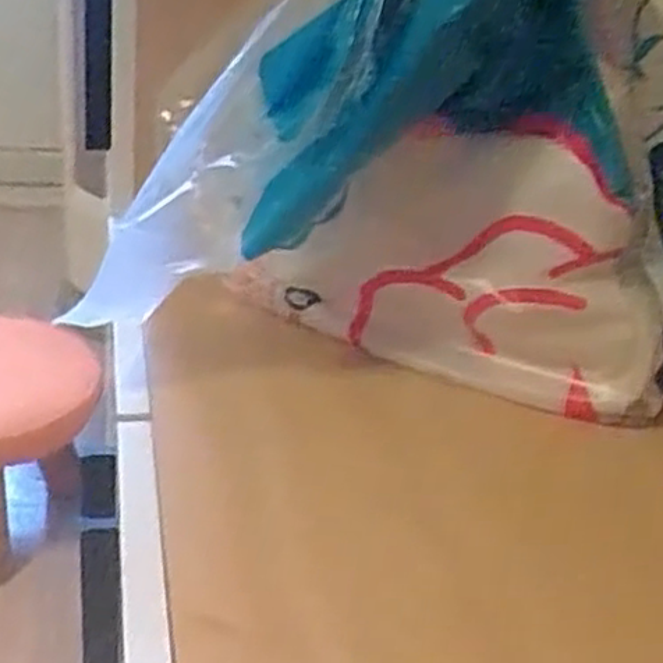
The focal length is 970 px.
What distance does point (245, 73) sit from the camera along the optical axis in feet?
1.76

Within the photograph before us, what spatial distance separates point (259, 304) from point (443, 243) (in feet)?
0.45

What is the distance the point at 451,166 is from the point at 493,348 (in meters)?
0.11

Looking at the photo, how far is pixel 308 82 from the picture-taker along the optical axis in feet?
1.67

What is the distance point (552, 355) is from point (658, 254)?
88 millimetres

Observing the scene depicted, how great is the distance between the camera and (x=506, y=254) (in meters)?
0.56

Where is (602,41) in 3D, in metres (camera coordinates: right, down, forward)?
(0.144, -0.155, 0.516)

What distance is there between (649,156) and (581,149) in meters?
0.04

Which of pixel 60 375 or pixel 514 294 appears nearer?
pixel 514 294

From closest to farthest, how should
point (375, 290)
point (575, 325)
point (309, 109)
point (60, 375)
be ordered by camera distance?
1. point (309, 109)
2. point (575, 325)
3. point (375, 290)
4. point (60, 375)

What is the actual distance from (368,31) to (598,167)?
14.5cm

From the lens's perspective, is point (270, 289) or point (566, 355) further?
point (270, 289)

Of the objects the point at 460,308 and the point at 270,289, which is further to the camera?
the point at 270,289

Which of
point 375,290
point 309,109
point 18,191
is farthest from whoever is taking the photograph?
point 18,191

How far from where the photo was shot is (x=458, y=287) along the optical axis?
0.57m

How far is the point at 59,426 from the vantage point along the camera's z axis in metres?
1.01

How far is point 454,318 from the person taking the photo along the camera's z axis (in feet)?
1.94

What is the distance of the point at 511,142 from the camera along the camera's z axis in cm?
55.0

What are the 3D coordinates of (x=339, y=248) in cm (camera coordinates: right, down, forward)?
(0.5, -5.4, 63.5)

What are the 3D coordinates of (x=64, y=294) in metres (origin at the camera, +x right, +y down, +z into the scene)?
(-0.554, -0.077, 2.013)

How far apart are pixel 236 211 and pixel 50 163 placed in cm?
164.1

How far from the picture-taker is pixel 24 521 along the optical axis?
1203 mm

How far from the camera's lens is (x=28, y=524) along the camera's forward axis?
3.942 ft
